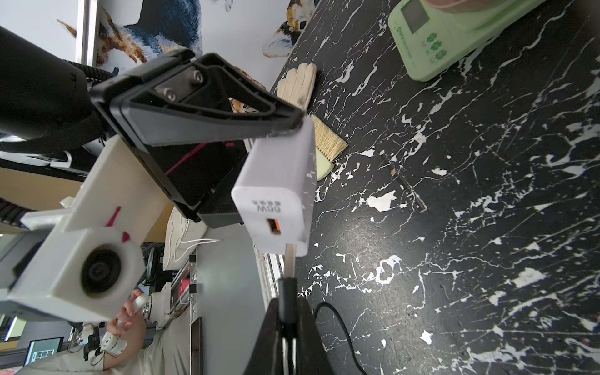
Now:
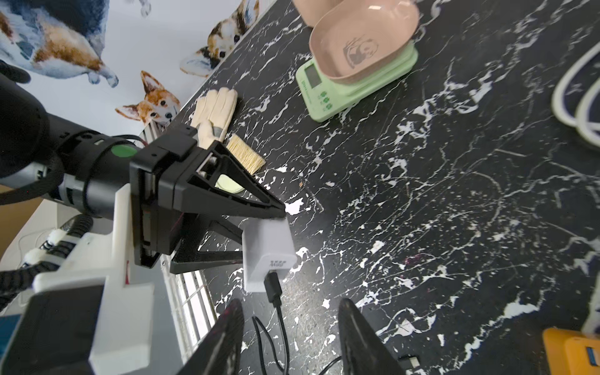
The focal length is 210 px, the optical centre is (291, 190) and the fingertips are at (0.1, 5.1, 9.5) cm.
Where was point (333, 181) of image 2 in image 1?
[445, 167]
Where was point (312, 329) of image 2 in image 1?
[405, 362]
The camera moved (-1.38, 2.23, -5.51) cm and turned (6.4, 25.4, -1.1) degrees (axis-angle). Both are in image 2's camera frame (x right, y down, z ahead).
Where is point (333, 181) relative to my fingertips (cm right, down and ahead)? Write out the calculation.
In image 1: (445, 167)
Lens distortion: small, but non-square pixels can throw off triangulation
Depth by eye ≈ 34.6 cm
Right of the camera = (x - centre x) × depth / focal length = (333 - 291) × 34.6 / 210 = 6.9 cm
Down from the camera = (y - centre y) × depth / focal length = (181 - 190) × 34.6 / 210 = -1.5 cm
From the fingertips = (right, down, depth) - fingertips = (6.9, -1.5, 34.6) - (0.1, 5.1, 9.5) = (6.8, -6.6, 25.1) cm
Would the fingertips close on that exact spot? no
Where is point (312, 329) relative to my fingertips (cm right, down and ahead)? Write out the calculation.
In image 1: (405, 362)
Lens distortion: small
Corrected for the turn = (405, 362) rotated by (-6.4, -25.4, 1.1) degrees = (304, 380)
Shift in y = 380 - 329 = 51 px
Pixels from centre = 380 - 190 = 190 px
Depth = (focal length × move down - pixels from centre × move ahead) / shift = (210 × 2.23 - 190 × (-5.51)) / 51 = (468.3 - (-1046.9)) / 51 = 1515.2 / 51 = 29.7 cm
Right of the camera ≈ 3.1 cm
Down from the camera ≈ 18.3 cm
From the fingertips = (right, down, depth) - fingertips = (3.1, 18.3, 29.7) - (0.1, 5.1, 9.5) = (3.0, 13.2, 20.2) cm
Would the fingertips close on that exact spot? no
